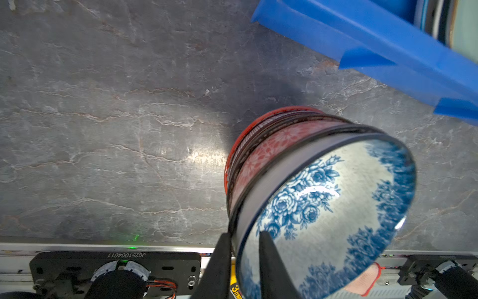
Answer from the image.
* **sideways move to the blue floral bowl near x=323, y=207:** 2.8 in to the right.
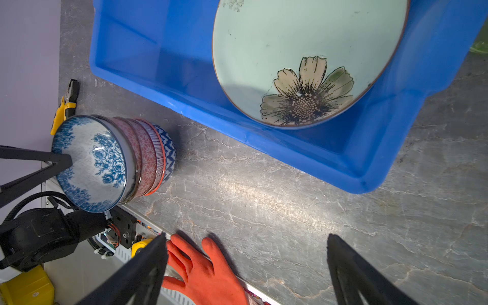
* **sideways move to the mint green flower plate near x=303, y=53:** 2.6 in to the right.
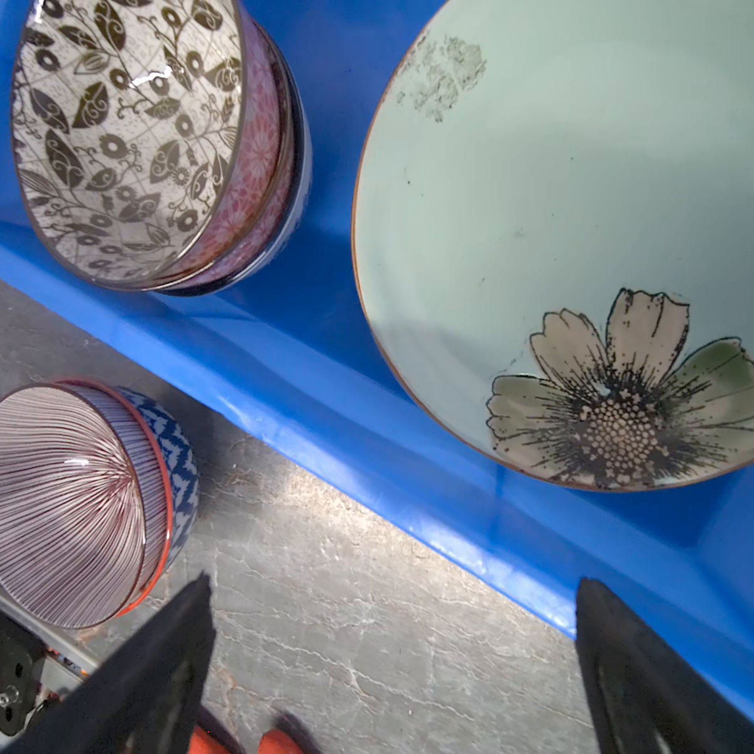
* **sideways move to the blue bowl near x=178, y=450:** 4.3 in to the left.
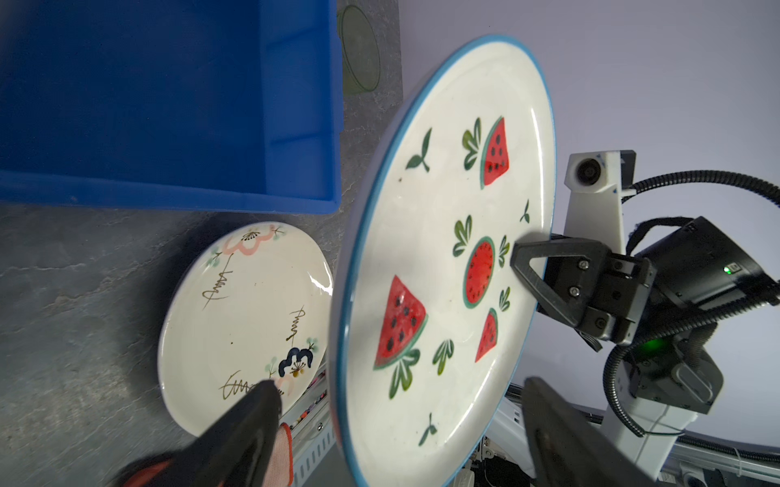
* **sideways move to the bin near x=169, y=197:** 4.7 in to the left.
